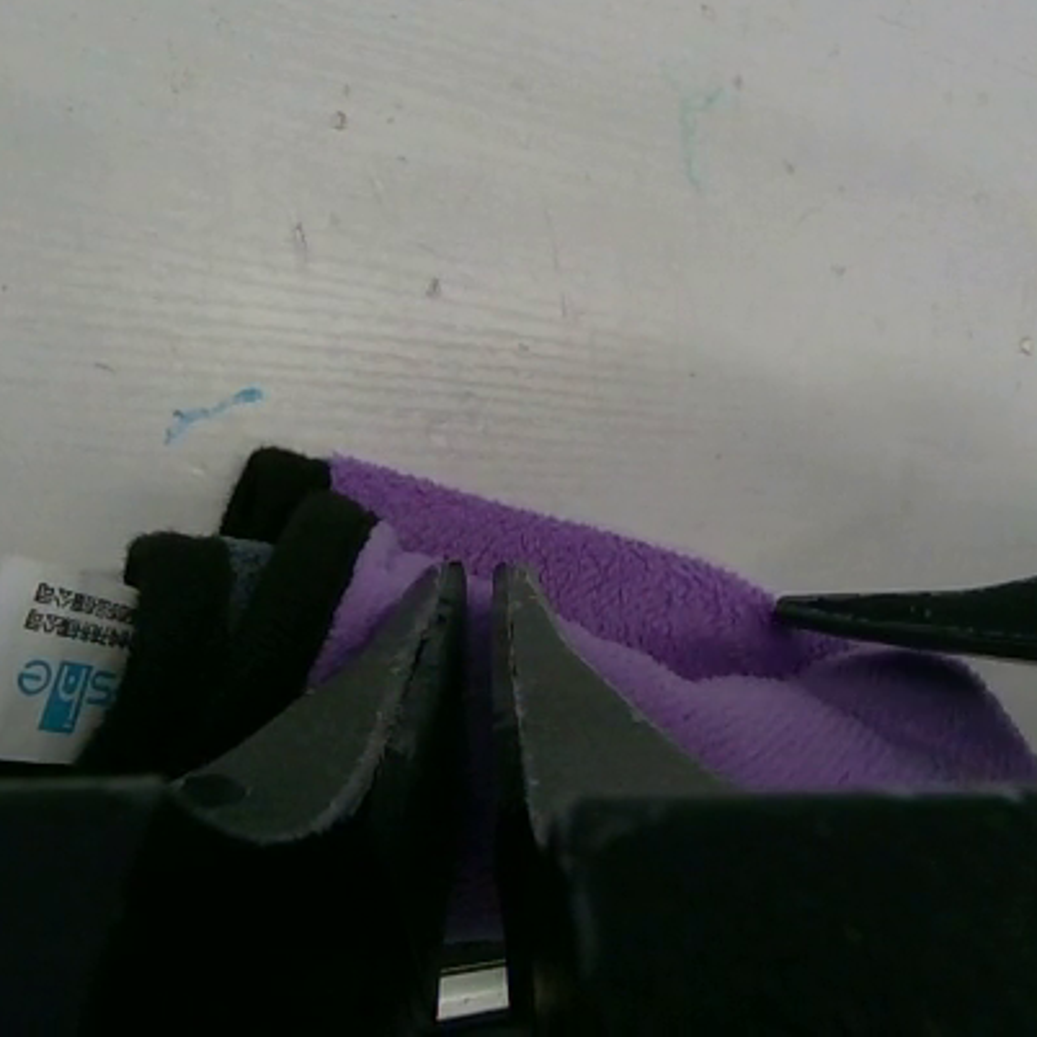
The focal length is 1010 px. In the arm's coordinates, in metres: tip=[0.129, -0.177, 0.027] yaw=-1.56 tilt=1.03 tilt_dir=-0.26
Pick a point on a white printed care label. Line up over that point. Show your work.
White printed care label: pixel (34, 690)
Where the gripper would land: (479, 592)
Gap right in the picture ≈ -0.058 m
Gap up in the picture ≈ -0.010 m
Picture right, in the arm's axes = (cos(yaw), sin(yaw)) = (cos(-1.56), sin(-1.56)) = (0.011, -1.000)
Picture up, in the arm's axes = (-sin(yaw), cos(yaw)) = (1.000, 0.011)
Move = gap right × picture right + gap up × picture up = -0.058 × (0.011, -1.000) + (-0.010) × (1.000, 0.011) = (-0.011, 0.058) m
Goal = tip + move = (0.129, -0.177) + (-0.011, 0.058) = (0.118, -0.119) m
Length of the move = √((-0.011)² + 0.058²) = 0.059 m
Already lined up (within 0.02 m)? 0.059 ≥ 0.02, so no
